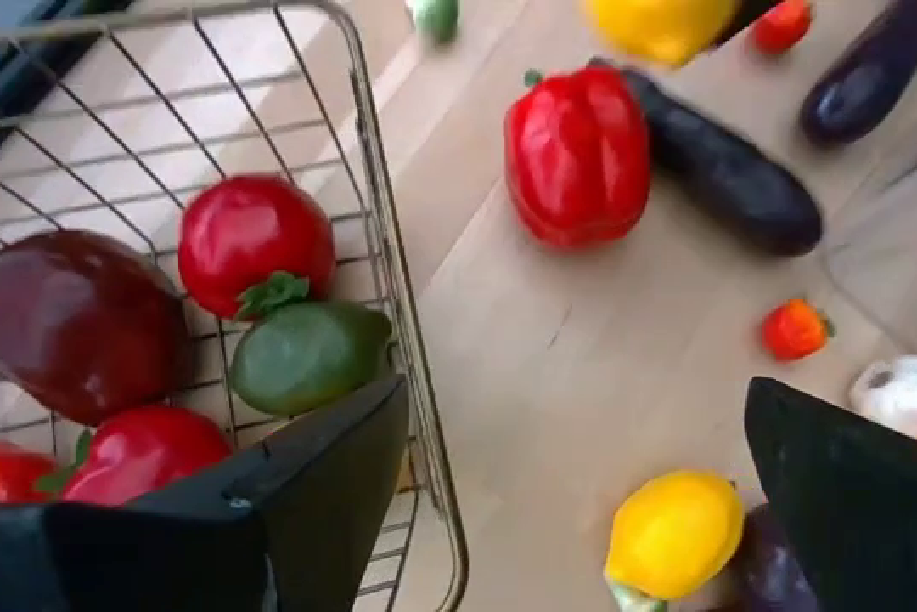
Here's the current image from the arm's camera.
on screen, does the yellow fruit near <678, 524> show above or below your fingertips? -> below
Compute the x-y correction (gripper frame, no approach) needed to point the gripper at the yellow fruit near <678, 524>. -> 0.058 metres to the right and 0.115 metres down
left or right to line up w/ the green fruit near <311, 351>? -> left
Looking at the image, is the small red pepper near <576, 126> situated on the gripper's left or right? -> right
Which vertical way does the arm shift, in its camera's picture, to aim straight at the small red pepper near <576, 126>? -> up
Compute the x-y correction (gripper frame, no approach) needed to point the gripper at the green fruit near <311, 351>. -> 0.105 metres to the left and 0.045 metres down
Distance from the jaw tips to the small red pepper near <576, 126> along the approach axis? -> 0.163 metres
